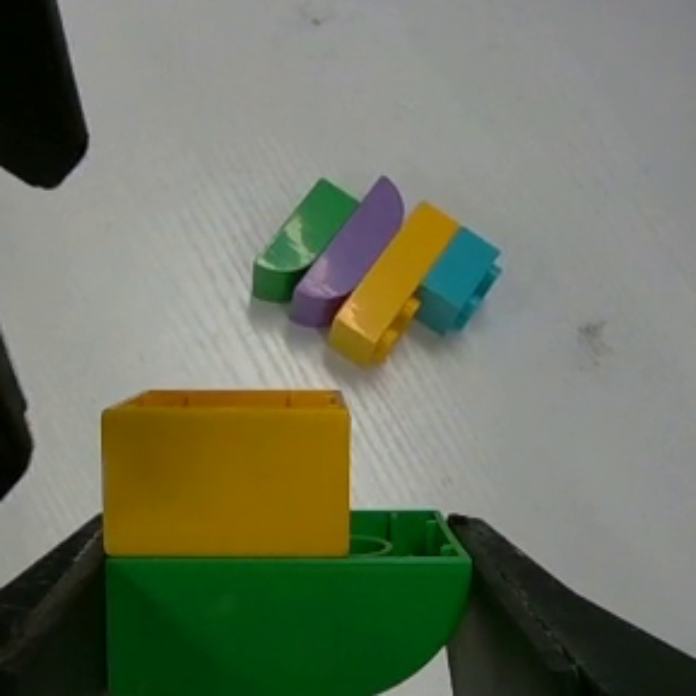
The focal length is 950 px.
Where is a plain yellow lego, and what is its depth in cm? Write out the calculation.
Location: (210, 473)
Edges: (104, 473), (348, 473)
Apparent size = 348 - 104 = 244 px
Real size ~ 3.1 cm
Depth = focal length * real size / apparent size = 950 * 3.1 / 244 = 12.1 cm
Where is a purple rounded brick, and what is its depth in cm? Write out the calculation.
Location: (372, 227)
Edges: (299, 324), (397, 190)
Apparent size = sqrt((397 - 299)**2 + (324 - 190)**2) = 166 px
Real size ~ 6.6 cm
Depth = focal length * real size / apparent size = 950 * 6.6 / 166 = 37.8 cm
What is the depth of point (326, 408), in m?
0.124
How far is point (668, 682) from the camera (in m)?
0.080
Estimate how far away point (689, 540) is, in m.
0.380
